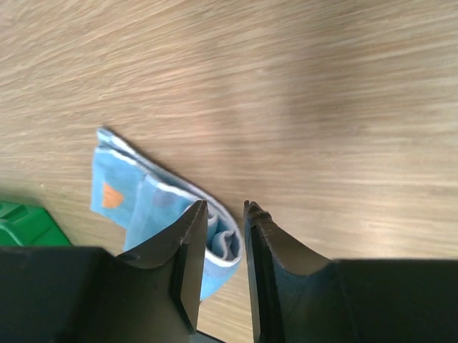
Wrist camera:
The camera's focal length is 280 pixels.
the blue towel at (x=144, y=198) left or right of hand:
left
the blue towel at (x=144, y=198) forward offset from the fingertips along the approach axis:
0.070 m
